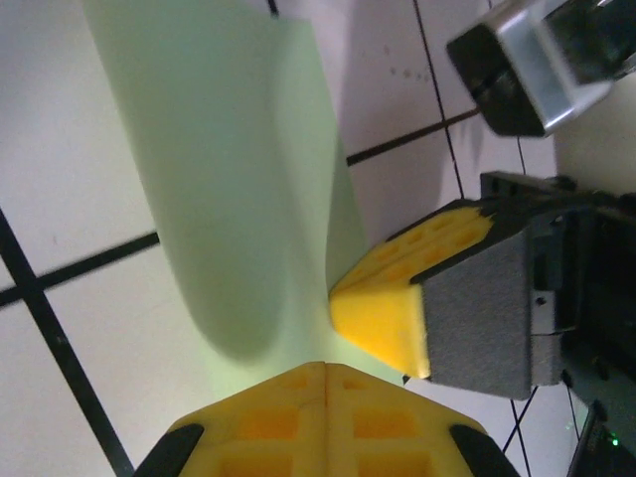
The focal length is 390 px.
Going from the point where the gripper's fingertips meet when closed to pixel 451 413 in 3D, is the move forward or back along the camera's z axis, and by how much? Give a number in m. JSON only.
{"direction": "back", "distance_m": 0.026}

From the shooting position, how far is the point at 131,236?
102mm

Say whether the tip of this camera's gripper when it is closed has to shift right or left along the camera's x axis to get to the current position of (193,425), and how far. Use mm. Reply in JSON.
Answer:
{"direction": "left", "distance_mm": 22}

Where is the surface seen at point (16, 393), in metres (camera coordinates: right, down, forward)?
(-0.065, 0.033, 0.084)

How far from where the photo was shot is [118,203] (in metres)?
0.10

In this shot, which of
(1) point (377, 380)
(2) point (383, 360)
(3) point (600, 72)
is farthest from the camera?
(2) point (383, 360)

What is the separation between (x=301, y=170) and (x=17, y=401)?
103mm

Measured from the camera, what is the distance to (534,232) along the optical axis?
117mm

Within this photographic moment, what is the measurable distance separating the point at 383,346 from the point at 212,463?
85 millimetres

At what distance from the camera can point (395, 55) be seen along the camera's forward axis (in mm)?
186

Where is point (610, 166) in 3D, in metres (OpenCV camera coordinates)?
(0.096, -0.024, 0.126)

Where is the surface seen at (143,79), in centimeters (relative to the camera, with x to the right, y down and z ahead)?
(-4.7, -4.4, 10.6)

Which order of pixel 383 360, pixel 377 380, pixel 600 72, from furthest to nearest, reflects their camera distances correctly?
pixel 383 360
pixel 600 72
pixel 377 380

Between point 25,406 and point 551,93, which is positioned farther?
point 551,93

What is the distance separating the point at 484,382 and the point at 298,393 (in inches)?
3.03

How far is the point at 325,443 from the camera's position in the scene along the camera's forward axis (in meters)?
0.06

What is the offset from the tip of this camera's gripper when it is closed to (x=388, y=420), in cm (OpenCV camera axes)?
(1.2, -0.1, -2.1)

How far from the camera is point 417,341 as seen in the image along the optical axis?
12.2 centimetres

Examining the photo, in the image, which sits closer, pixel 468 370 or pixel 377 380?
pixel 377 380

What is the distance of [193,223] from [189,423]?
0.06 metres

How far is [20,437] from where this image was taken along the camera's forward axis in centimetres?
8.4

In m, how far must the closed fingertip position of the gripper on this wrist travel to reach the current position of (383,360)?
0.05

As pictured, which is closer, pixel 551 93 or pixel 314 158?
pixel 551 93

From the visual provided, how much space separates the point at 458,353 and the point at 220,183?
0.09 m

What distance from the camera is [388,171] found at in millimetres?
177

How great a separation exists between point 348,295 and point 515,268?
0.05 metres

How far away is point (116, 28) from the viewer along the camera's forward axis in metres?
0.10
